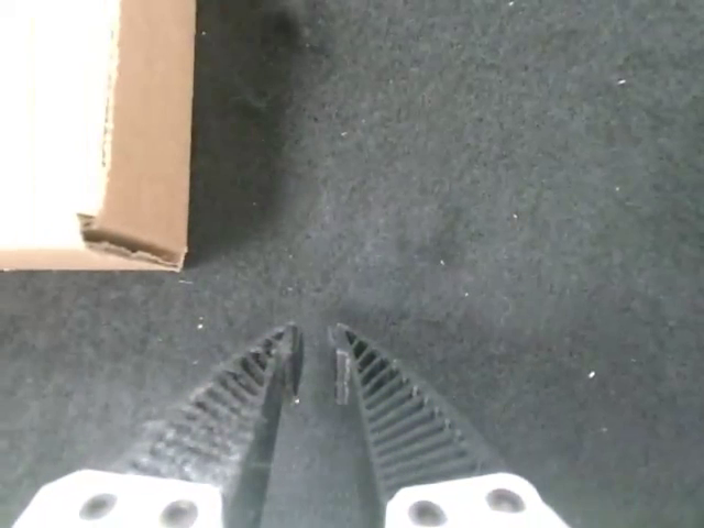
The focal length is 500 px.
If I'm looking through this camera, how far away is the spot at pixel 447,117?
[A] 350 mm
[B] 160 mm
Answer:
[B] 160 mm
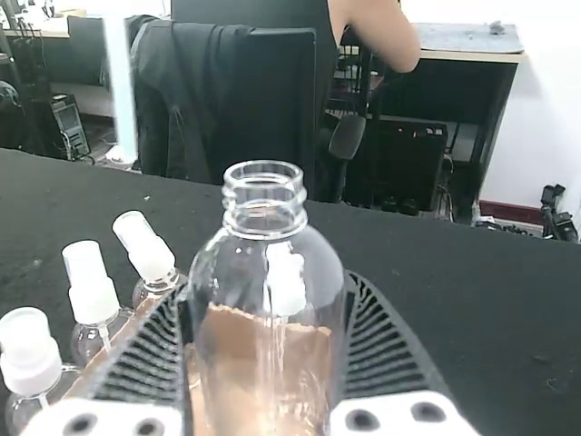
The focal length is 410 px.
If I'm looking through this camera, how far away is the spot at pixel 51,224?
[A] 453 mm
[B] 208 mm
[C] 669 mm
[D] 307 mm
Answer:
[A] 453 mm
